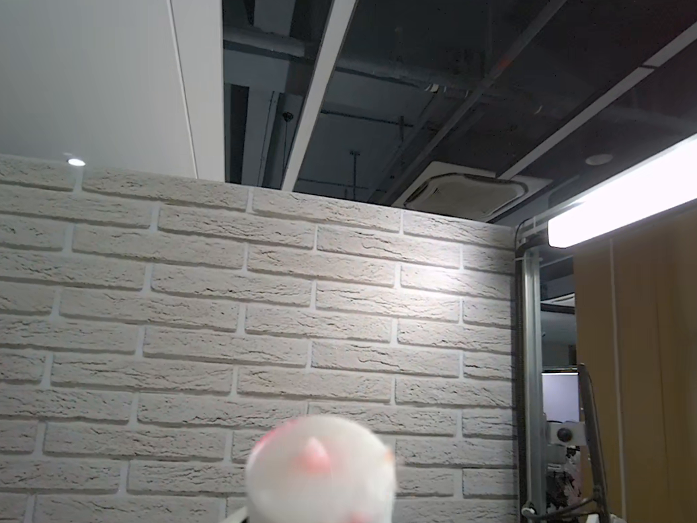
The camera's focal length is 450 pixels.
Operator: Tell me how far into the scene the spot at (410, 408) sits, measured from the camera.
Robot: It's roughly 28.5 inches from the lens.
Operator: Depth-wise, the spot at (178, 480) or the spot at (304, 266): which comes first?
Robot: Going with the spot at (178, 480).
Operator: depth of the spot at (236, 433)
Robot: That's 25.3 inches.
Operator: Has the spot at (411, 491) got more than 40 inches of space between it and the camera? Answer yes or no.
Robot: no
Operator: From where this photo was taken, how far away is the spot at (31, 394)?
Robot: Maybe 23.1 inches.
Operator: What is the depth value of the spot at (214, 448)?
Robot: It's about 24.8 inches away.
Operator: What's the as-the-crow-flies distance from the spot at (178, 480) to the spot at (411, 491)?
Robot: About 13.9 inches, straight-line.
